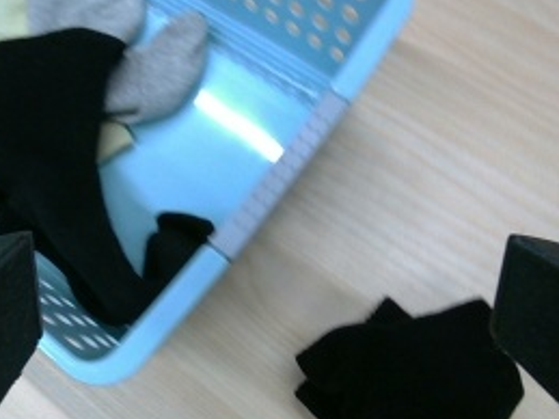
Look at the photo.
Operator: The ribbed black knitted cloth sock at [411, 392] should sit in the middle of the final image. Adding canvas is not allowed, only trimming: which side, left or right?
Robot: left
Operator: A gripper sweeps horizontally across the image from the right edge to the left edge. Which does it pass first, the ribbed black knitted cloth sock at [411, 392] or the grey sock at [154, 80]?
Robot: the ribbed black knitted cloth sock
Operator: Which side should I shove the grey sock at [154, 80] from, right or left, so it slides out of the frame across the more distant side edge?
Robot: left
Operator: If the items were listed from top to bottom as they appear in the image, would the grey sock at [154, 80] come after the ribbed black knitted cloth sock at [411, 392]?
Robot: no
